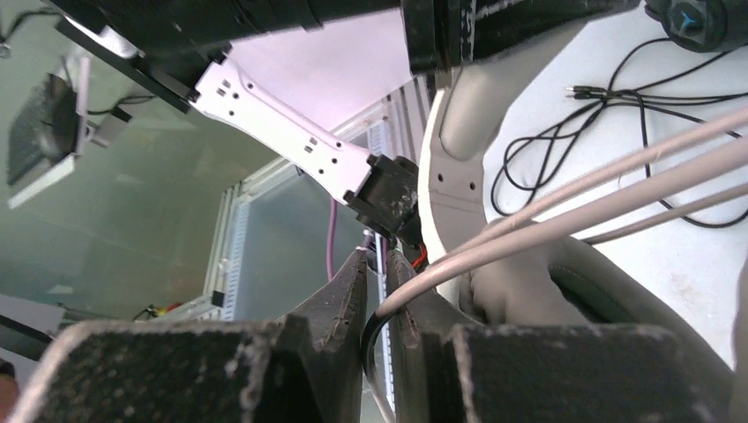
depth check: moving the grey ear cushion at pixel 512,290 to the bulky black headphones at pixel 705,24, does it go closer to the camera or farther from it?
farther
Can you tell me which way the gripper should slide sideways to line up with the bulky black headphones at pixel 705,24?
right
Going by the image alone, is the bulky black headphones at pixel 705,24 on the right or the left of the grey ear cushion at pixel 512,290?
right
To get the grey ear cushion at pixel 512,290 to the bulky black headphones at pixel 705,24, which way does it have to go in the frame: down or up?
up
